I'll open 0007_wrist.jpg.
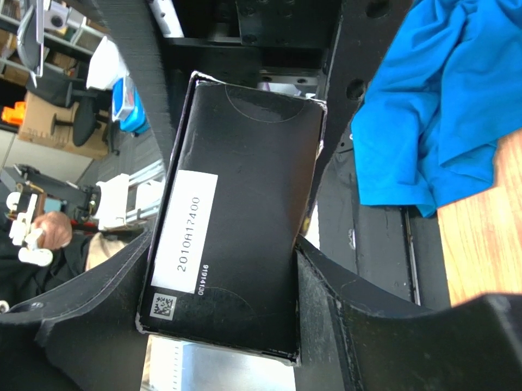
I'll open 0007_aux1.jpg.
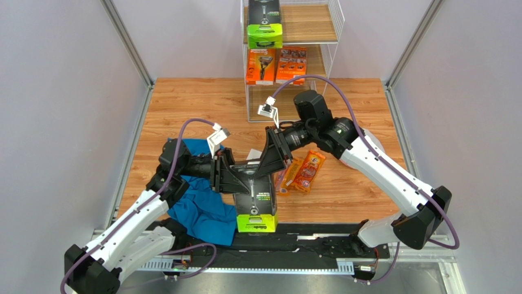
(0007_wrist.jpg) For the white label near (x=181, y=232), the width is 15 mm.
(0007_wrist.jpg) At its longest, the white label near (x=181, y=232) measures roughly 40 mm.
